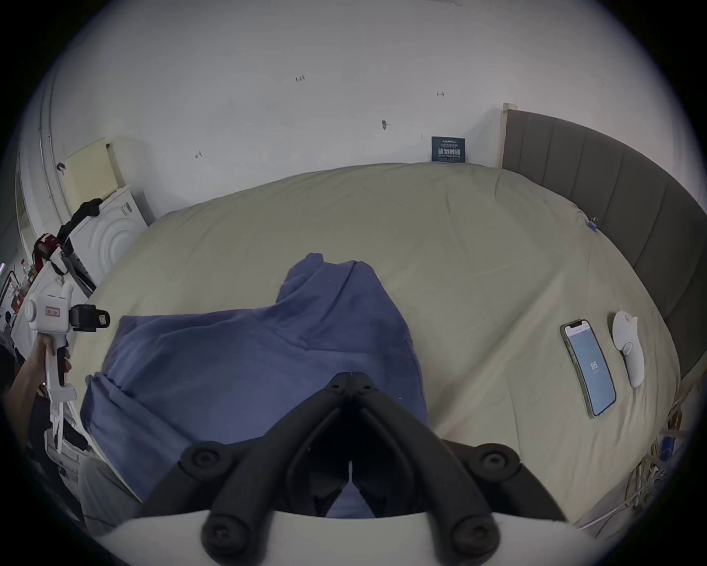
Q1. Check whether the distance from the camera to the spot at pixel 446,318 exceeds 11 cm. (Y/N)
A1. Y

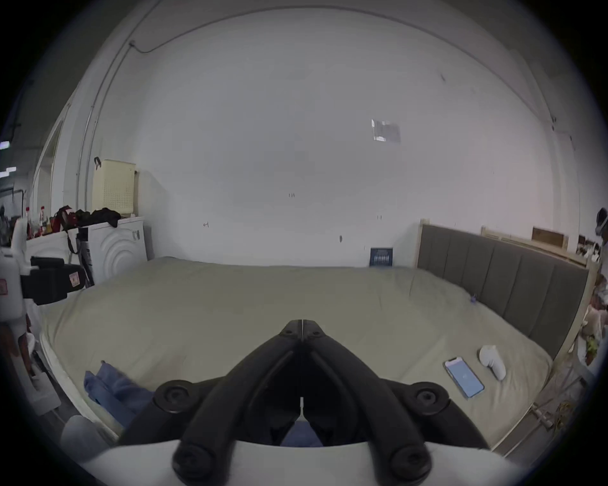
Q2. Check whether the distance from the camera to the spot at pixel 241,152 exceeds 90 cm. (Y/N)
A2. Y

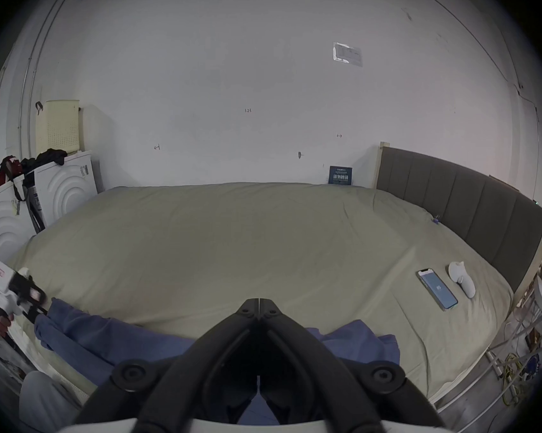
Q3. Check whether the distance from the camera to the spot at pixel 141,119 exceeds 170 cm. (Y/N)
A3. N

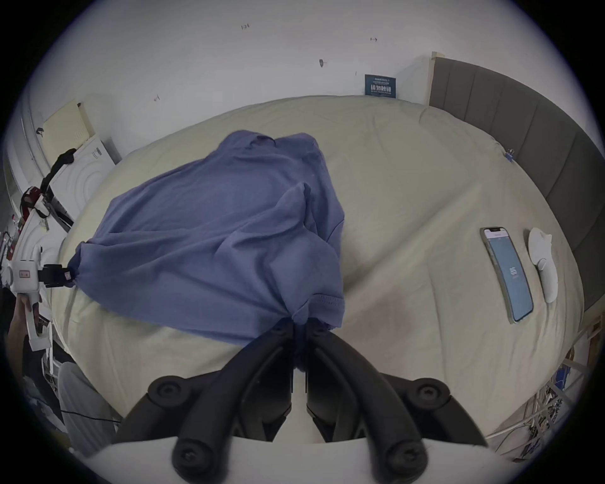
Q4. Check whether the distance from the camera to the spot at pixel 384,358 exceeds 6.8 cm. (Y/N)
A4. Y

